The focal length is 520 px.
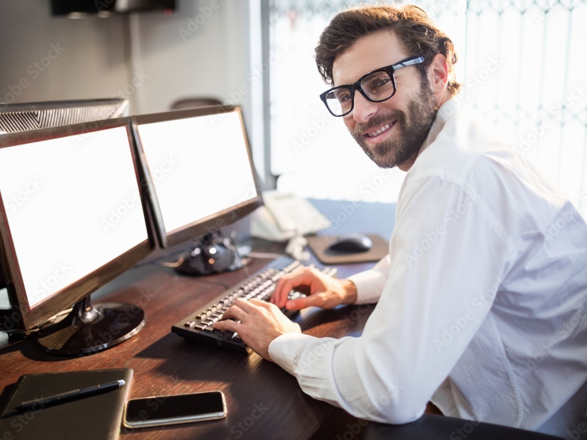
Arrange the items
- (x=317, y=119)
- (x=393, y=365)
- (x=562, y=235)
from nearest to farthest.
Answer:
(x=393, y=365), (x=562, y=235), (x=317, y=119)

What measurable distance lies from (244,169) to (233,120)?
0.52 feet

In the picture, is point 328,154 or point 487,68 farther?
point 328,154

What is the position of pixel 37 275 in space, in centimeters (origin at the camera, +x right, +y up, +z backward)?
(-46, -10, -93)

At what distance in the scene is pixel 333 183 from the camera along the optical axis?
3279 millimetres

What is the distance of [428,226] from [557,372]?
1.45 feet

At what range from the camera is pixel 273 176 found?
11.3 feet

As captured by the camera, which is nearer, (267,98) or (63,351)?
(63,351)

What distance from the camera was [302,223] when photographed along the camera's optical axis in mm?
1857

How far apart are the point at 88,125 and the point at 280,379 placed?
0.66 metres

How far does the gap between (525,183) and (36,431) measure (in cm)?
92

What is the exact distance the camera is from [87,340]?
1091 mm

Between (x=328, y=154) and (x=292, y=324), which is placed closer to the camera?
(x=292, y=324)

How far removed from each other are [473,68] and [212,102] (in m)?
1.38

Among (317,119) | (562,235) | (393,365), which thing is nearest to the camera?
(393,365)

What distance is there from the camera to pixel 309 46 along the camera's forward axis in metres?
3.10

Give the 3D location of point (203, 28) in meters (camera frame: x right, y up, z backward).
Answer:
(-0.56, 1.19, -3.24)

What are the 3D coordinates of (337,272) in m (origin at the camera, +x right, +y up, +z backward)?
(0.13, -0.15, -1.53)

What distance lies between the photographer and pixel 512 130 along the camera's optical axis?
2675 millimetres

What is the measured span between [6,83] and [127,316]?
12.5 feet

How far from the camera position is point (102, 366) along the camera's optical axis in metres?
1.01

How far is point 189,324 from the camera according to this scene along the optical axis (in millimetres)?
1128

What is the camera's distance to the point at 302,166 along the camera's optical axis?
335 centimetres
